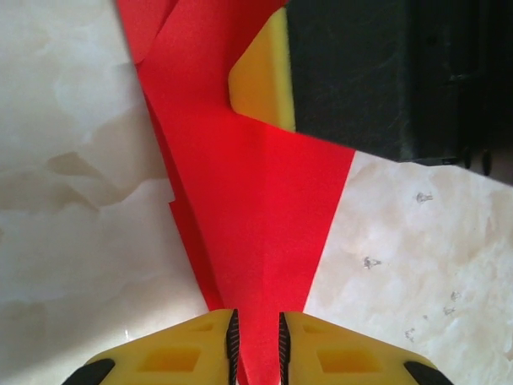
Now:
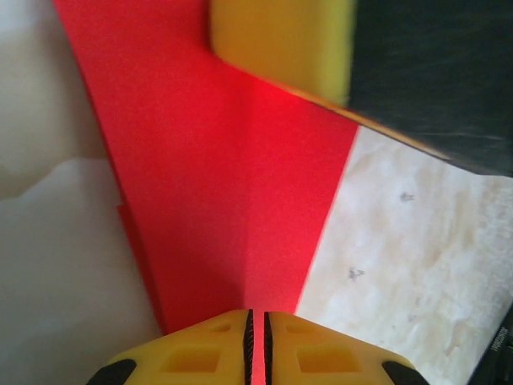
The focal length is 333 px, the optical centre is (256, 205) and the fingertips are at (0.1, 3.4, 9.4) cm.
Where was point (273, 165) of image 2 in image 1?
[284, 179]
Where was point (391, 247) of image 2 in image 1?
[411, 242]
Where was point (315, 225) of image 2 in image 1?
[324, 221]
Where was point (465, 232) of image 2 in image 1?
[511, 231]
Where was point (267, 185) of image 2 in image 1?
[280, 193]
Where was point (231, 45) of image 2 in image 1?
[240, 103]
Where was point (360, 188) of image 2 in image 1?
[367, 191]
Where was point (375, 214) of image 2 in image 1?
[387, 212]
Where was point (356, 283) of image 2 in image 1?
[373, 271]
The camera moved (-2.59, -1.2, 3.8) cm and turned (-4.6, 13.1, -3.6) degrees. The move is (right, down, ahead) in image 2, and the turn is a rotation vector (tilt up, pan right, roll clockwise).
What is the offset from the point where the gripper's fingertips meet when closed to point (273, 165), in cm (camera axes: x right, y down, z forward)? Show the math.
Match in image 1: (284, 179)
Lens distortion: small
With the camera's turn undone = (284, 179) rotated by (4.6, -13.1, 3.6) degrees = (210, 151)
Shift in x = 210 − 273 = -63 px
Pixels from centre = 210 − 256 = -46 px
Depth = (focal length × move right − pixels from centre × move ahead) ÷ shift = (333 × (-2.59) − (-46) × 3.8) ÷ (-63) = (-862.47 − (-174.8)) ÷ (-63) = -687.67 ÷ (-63) = 10.9 cm
Right of the camera = (x − centre x) × depth ÷ focal length = (273 − 256) × 10.9 ÷ 333 = 0.6 cm
Down from the camera = (y − centre y) × depth ÷ focal length = (165 − 205) × 10.9 ÷ 333 = -1.3 cm
From the fingertips = (right, down, depth) − fingertips = (0.6, -1.3, 10.9) − (0.1, 3.4, 9.4) = (0.5, -4.7, 1.5) cm
Between the fingers? no
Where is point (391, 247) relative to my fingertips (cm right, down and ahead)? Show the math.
Match in image 1: (411, 242)
Lens distortion: small
With the camera's turn undone = (411, 242) rotated by (4.6, -13.1, 3.6) degrees = (324, 220)
Shift in x = 324 − 391 = -67 px
Pixels from centre = 324 − 256 = 68 px
Depth = (focal length × move right − pixels from centre × move ahead) ÷ shift = (333 × (-2.59) − 68 × 3.8) ÷ (-67) = (-862.47 − 258.4) ÷ (-67) = -1120.87 ÷ (-67) = 16.7 cm
Right of the camera = (x − centre x) × depth ÷ focal length = (391 − 256) × 16.7 ÷ 333 = 6.8 cm
Down from the camera = (y − centre y) × depth ÷ focal length = (247 − 205) × 16.7 ÷ 333 = 2.1 cm
From the fingertips = (right, down, depth) − fingertips = (6.8, 2.1, 16.7) − (0.1, 3.4, 9.4) = (6.7, -1.3, 7.3) cm
Between the fingers? no
